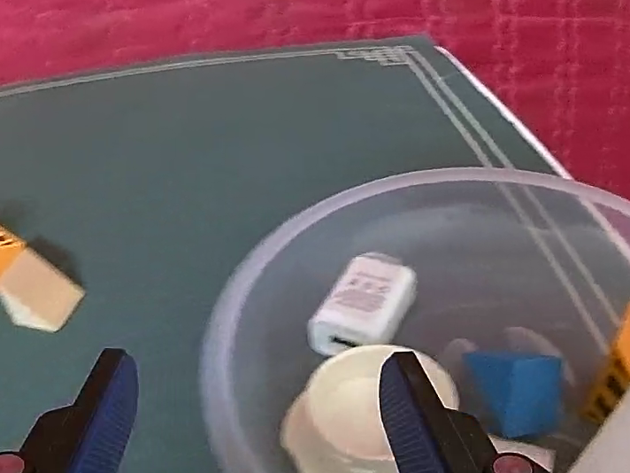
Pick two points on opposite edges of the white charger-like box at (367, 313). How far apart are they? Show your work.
Physical size ~ 3.1 cm
Endpoints: (331, 288), (395, 332)
Apparent size = sqrt((395 - 331)**2 + (332 - 288)**2) = 78 px
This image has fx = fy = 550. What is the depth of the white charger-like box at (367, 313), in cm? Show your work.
Distance from the camera = focal length * physical size / apparent size = 550 * 3.1 / 78 = 21.9 cm
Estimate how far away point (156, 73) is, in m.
0.559
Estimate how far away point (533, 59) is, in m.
0.627
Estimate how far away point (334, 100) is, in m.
0.443
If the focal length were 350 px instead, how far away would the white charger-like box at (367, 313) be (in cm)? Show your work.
Distance from the camera = focal length * physical size / apparent size = 350 * 3.1 / 78 = 13.9 cm
